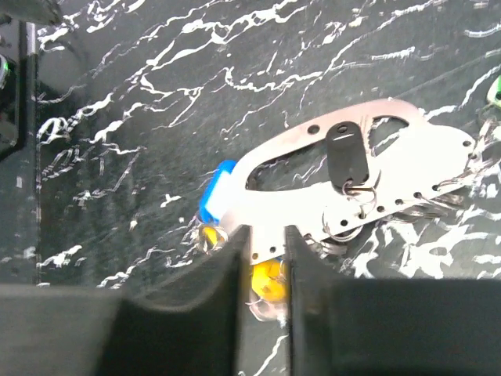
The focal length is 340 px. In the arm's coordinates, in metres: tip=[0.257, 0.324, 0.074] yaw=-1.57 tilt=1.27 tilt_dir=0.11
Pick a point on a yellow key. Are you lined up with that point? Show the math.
Yellow key: pixel (268, 278)
Spot straight below the gripper: (303, 256)
Gap right in the picture ~ -0.015 m
Gap up in the picture ~ -0.014 m
Picture right, in the arm's axes = (cos(yaw), sin(yaw)) = (cos(-1.57), sin(-1.57)) = (0.001, -1.000)
Picture up, in the arm's axes = (-sin(yaw), cos(yaw)) = (1.000, 0.001)
Move = gap right * picture right + gap up * picture up = -0.015 * (0.001, -1.000) + (-0.014) * (1.000, 0.001) = (-0.014, 0.015) m
New position = tip + move = (0.257, 0.324) + (-0.014, 0.015) = (0.243, 0.339) m
Distance to move = sqrt((-0.014)**2 + 0.015**2) = 0.021 m
Lined up (within 0.02 m)? 0.021 >= 0.02, so no
